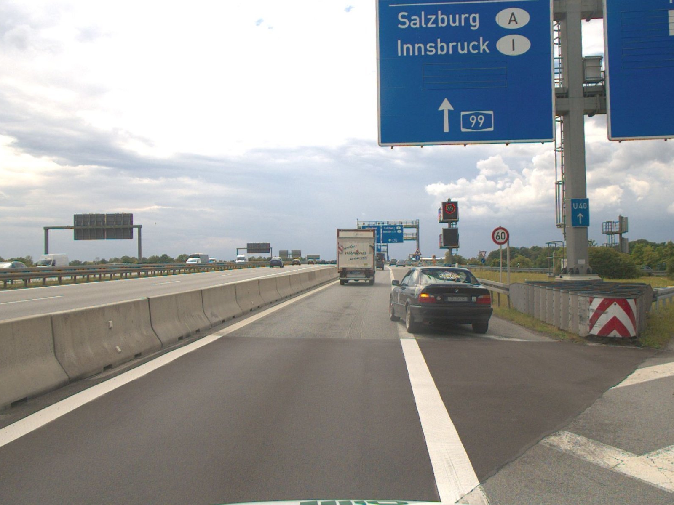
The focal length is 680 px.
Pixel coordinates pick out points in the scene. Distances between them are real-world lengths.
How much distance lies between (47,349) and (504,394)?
17.2ft

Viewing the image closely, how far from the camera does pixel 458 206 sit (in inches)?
2402

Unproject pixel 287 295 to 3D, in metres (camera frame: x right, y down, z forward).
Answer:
(-1.97, 1.61, 26.72)

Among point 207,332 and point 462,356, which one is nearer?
point 462,356

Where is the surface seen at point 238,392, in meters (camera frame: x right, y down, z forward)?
(-1.13, 1.54, 7.81)

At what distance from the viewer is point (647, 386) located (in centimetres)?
850

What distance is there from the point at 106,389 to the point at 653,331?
11.1m

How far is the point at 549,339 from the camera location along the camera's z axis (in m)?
13.2

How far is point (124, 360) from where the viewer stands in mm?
9580

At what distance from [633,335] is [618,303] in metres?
0.64

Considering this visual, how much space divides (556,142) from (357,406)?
62.2 feet

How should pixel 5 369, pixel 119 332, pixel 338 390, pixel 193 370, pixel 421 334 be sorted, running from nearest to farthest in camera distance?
pixel 5 369, pixel 338 390, pixel 193 370, pixel 119 332, pixel 421 334

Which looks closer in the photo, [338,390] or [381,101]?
[338,390]

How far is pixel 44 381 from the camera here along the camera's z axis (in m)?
7.38

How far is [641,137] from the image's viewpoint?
2225 cm

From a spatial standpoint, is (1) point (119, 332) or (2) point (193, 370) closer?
(2) point (193, 370)

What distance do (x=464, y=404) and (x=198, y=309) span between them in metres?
8.41

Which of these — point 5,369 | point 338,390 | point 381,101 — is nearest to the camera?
point 5,369

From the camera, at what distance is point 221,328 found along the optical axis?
1493 centimetres

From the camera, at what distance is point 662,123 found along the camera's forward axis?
2223 centimetres

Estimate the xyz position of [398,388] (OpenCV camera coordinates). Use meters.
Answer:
(0.72, 1.53, 8.03)

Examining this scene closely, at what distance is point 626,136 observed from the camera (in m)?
22.3

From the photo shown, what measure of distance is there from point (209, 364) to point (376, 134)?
46.2 ft
